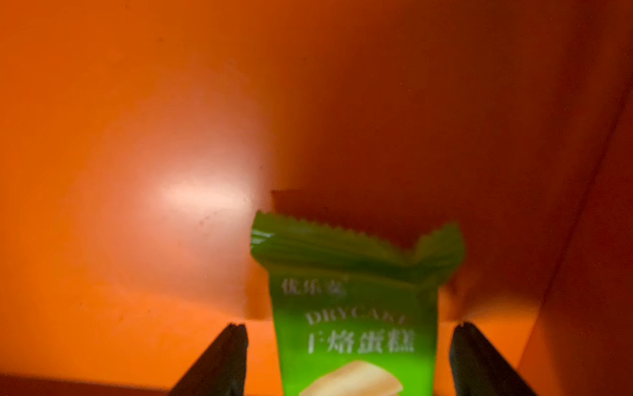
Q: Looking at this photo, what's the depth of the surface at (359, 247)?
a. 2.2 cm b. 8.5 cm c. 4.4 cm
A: b
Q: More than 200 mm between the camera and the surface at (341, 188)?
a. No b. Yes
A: a
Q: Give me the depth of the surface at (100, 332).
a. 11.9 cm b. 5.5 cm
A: a
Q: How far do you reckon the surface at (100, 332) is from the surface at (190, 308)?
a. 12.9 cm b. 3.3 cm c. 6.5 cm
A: b
